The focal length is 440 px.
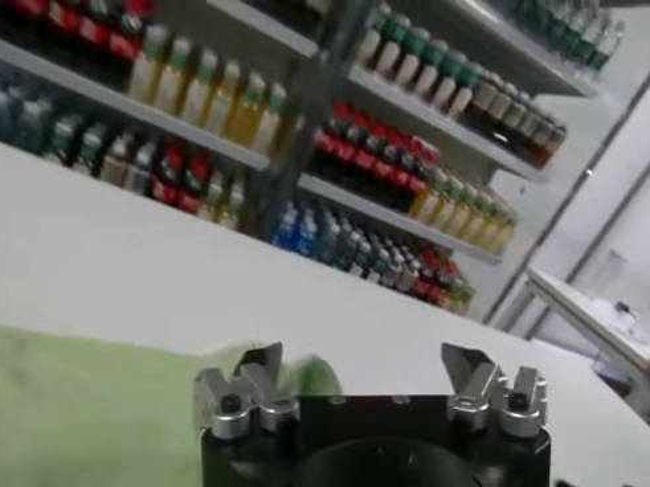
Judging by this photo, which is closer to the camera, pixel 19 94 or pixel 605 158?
pixel 19 94

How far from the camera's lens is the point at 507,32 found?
139.0 centimetres

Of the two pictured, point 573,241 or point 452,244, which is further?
point 573,241

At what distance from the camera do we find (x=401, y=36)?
4.398 feet

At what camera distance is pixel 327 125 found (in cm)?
135.7

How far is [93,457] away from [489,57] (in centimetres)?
182.6

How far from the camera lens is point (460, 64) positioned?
55.15 inches

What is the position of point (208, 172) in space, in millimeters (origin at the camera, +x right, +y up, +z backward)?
(-377, 228, -1425)

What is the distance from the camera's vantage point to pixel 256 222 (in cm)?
133.5

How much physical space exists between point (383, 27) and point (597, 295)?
46.09 inches

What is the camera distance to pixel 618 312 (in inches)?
59.35

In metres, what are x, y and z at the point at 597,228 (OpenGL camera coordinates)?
(1.627, 0.090, -2.554)

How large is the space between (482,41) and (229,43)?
909 millimetres

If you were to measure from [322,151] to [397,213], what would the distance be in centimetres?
34.4

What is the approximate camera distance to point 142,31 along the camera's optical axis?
117.5 centimetres

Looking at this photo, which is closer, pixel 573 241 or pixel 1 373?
pixel 1 373

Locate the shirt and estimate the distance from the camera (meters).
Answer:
[44, 410], 0.234 meters

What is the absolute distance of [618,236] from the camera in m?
2.550
